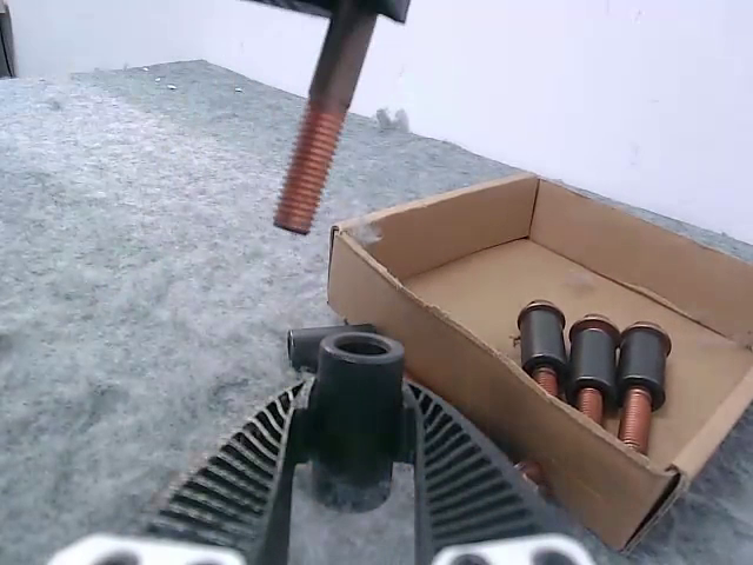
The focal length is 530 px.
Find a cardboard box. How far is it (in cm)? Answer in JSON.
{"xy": [442, 270], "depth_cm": 29.4}
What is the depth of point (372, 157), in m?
0.439
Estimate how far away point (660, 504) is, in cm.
15.0
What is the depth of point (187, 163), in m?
0.370
